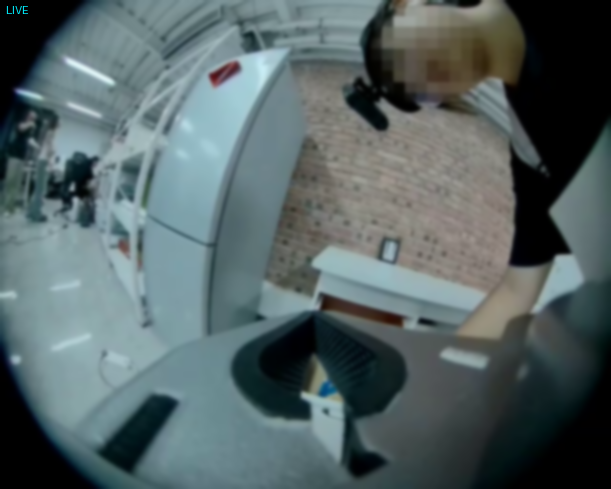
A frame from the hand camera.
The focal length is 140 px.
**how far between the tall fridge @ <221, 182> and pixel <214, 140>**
Roughly 16.4 cm.

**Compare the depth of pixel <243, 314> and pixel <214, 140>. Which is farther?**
Pixel <243, 314>.

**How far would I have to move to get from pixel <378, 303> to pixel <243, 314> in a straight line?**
Roughly 76.9 cm.

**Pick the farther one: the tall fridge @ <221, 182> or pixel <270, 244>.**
Pixel <270, 244>.

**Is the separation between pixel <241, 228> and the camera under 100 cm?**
Yes.

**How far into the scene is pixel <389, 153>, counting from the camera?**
Roughly 81.4 cm.

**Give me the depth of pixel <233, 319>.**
Roughly 66.7 cm.

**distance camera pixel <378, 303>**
Roughly 36.5 cm.

